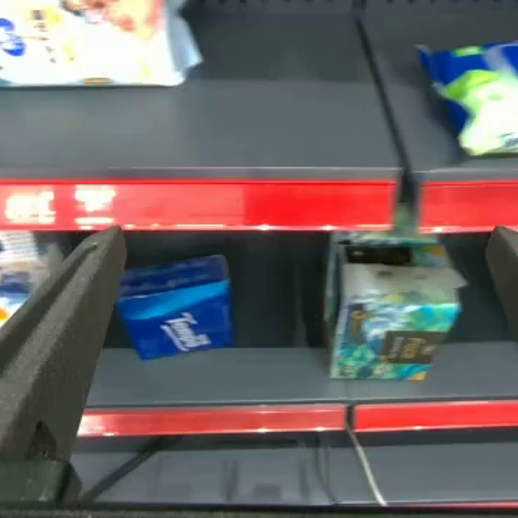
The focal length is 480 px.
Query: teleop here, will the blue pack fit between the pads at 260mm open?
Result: Yes.
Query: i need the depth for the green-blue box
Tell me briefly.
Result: Estimated at 560mm.
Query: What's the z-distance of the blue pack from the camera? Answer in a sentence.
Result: Its depth is about 656mm.
